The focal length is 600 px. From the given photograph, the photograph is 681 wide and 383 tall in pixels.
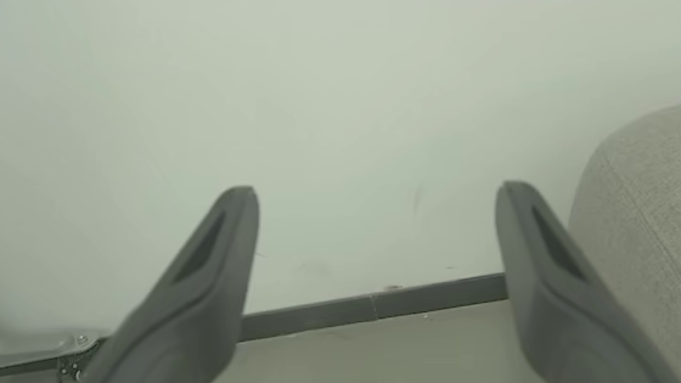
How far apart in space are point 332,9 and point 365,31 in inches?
1.88

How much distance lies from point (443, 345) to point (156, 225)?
455 mm

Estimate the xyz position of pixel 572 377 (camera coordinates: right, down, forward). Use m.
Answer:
(0.030, 0.024, 0.077)

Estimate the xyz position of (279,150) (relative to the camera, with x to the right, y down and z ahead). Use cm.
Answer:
(-8.4, -5.6, 82.7)

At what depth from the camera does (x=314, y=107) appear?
79.2cm

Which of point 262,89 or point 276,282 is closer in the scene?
point 262,89

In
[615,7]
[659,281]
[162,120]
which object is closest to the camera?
[659,281]

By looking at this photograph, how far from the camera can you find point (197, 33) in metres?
0.761

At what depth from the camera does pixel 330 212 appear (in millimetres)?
865

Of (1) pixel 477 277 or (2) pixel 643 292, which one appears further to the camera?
(1) pixel 477 277

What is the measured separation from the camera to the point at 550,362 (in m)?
0.084

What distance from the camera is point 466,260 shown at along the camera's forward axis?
0.881 meters

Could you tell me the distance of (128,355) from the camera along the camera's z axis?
0.076 meters

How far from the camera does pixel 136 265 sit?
942 mm

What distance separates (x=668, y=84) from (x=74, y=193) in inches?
32.37

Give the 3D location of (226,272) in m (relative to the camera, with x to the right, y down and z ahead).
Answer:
(-0.017, 0.012, 0.092)

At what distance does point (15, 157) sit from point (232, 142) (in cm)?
32.8

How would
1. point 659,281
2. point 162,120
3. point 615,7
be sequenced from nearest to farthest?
1. point 659,281
2. point 615,7
3. point 162,120

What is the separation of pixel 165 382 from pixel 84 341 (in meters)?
1.011

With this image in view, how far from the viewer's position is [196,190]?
86.8cm

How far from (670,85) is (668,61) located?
31 mm

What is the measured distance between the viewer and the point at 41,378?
102.9 centimetres

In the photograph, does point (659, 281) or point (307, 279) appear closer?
point (659, 281)
